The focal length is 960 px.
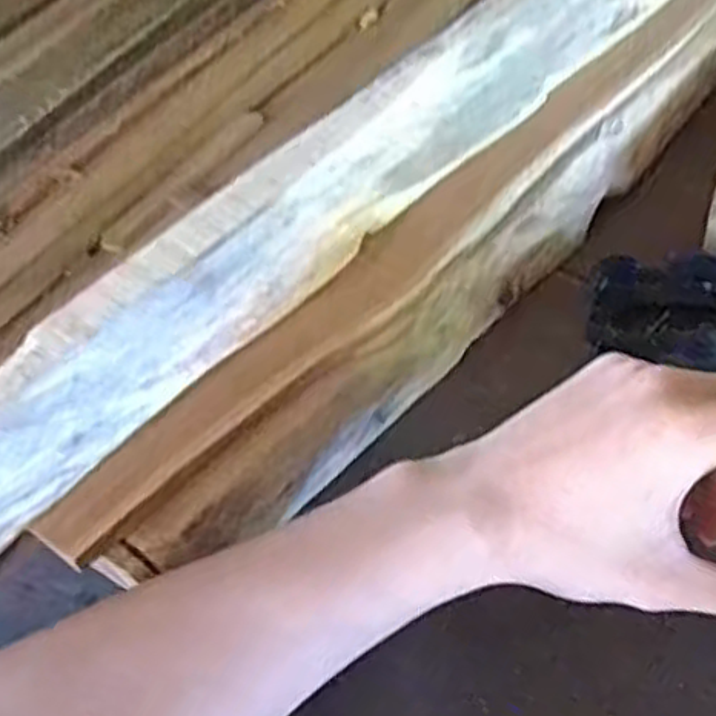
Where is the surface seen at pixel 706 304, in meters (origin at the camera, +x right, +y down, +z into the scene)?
(0.173, -0.026, 0.468)

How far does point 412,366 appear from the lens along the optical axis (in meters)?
0.455

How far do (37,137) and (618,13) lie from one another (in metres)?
0.906

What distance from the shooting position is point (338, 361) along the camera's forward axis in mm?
430

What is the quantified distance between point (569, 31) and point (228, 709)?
0.367 m

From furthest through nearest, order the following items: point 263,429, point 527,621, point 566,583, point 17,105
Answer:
1. point 17,105
2. point 263,429
3. point 527,621
4. point 566,583

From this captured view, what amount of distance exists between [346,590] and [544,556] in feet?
0.233

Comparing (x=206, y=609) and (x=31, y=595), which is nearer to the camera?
(x=206, y=609)

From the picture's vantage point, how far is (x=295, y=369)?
0.422m

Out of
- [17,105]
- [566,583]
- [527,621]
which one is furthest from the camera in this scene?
[17,105]

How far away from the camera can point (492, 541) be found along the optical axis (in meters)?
0.329

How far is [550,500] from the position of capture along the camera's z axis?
32.2 centimetres

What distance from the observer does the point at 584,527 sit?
319 millimetres

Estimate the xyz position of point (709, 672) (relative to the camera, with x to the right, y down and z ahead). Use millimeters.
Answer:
(139, 124, 352)

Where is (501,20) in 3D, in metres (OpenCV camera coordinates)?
(0.071, -0.156, 0.485)

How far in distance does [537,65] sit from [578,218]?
0.246 feet

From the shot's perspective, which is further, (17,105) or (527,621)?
(17,105)

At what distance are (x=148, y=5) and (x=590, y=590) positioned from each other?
1201 mm

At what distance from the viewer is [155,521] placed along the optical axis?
1.297 feet

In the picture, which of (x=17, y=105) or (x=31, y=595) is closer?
(x=31, y=595)

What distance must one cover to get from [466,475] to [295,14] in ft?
4.022

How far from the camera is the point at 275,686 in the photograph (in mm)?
339

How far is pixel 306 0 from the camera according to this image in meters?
1.467
